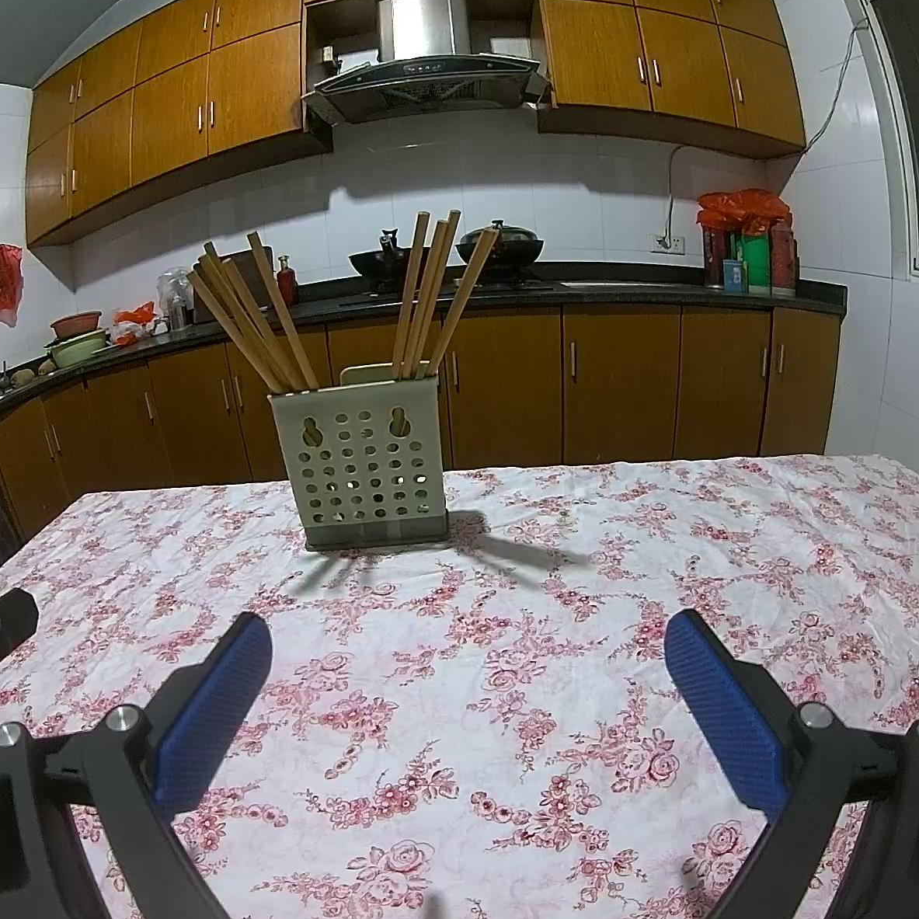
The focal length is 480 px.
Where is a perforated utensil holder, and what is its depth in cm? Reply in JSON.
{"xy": [362, 446], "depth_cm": 36.9}
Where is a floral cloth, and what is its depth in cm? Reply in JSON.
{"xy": [470, 779], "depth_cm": 20.5}
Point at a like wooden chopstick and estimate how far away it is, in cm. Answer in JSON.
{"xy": [487, 239], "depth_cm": 28.1}
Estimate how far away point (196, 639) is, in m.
0.30
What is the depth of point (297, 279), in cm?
188.7
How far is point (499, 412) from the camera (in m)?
1.57
